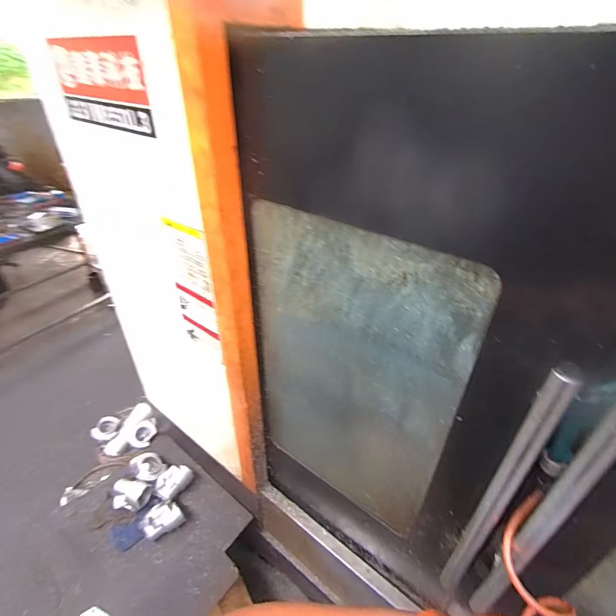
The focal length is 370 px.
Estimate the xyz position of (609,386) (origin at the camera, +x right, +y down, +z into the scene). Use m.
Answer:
(0.337, 0.087, 0.411)

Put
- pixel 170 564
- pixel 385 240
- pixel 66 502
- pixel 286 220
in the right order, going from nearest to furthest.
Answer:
pixel 385 240 → pixel 286 220 → pixel 170 564 → pixel 66 502

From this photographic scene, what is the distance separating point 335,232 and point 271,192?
5.90 inches

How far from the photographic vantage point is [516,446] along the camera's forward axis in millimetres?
481

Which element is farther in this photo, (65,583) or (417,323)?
(65,583)

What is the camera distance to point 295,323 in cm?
75.0

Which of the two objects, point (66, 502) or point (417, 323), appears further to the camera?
point (66, 502)

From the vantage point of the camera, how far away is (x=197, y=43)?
0.502 m

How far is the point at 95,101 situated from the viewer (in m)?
0.714

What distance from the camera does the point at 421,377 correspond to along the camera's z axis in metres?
0.613

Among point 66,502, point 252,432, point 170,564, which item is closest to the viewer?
point 252,432

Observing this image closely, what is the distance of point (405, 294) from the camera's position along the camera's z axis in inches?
21.82

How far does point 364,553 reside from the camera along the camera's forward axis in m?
1.050

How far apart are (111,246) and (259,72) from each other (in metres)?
0.842

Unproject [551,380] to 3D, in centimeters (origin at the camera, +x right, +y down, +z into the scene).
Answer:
(27.4, 8.2, 41.4)

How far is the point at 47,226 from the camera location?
2.256 metres

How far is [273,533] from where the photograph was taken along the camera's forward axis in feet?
4.431

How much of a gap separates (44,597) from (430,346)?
1.975m

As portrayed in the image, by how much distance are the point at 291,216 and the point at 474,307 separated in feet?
1.061

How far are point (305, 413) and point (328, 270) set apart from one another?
1.453 feet

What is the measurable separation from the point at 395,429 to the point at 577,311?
40.0cm

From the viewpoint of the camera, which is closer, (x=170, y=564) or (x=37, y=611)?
(x=170, y=564)

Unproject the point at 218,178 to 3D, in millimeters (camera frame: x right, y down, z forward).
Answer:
(-148, -213, 603)
